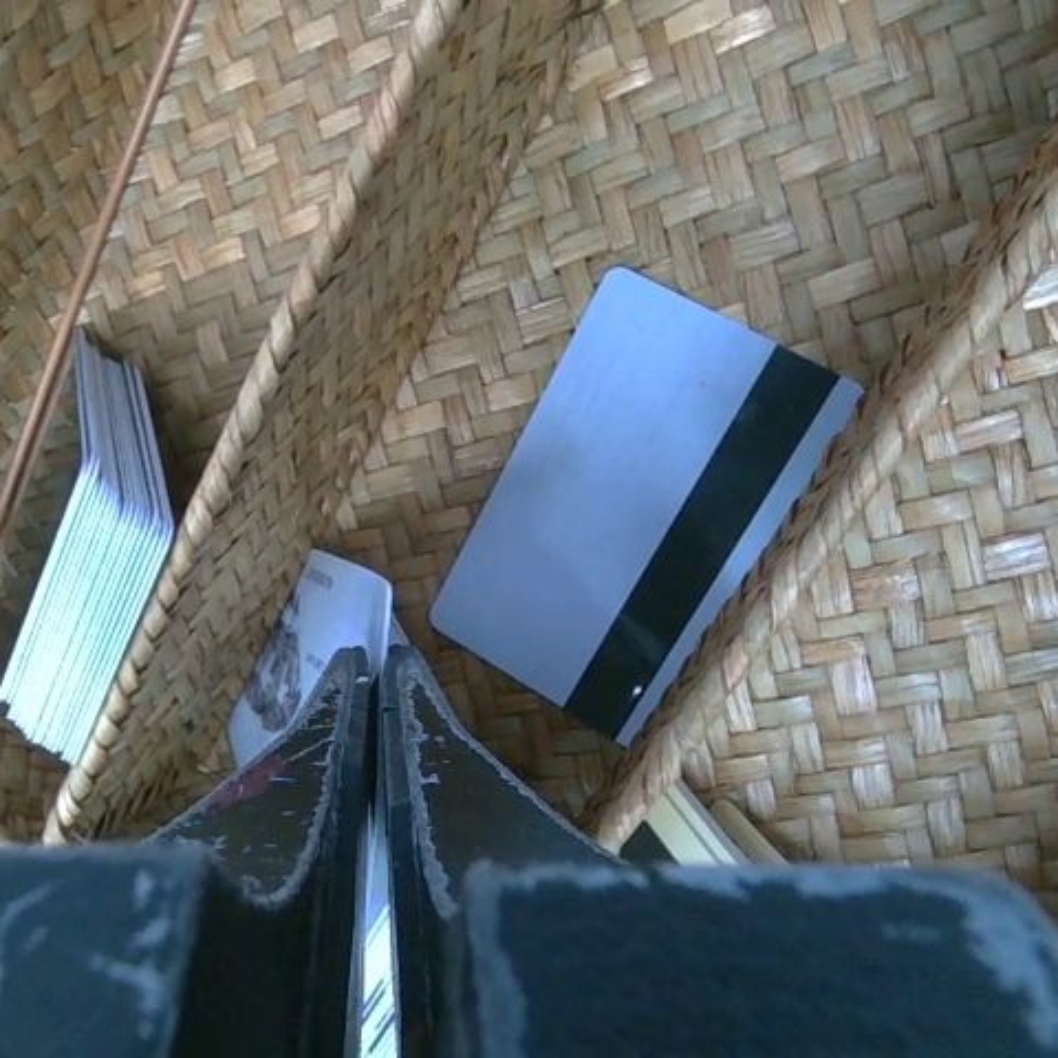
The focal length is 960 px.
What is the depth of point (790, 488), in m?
0.180
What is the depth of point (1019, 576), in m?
0.170
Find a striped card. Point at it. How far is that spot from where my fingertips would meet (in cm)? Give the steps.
Where the fingertips would meet: pixel (380, 667), depth ≈ 14.9 cm
Striped card: pixel (688, 419), depth ≈ 18.3 cm
Forward = object depth - fingertip depth = 18.3 - 14.9 = 3.4 cm
Right of the fingertips ≈ 5.8 cm
Down from the fingertips ≈ -4.3 cm
Total distance = sqrt(forward^2 + right^2 + down^2) = sqrt(3.4^2 + 5.8^2 + (-4.3)^2) = 8.0 cm
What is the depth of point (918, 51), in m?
0.161
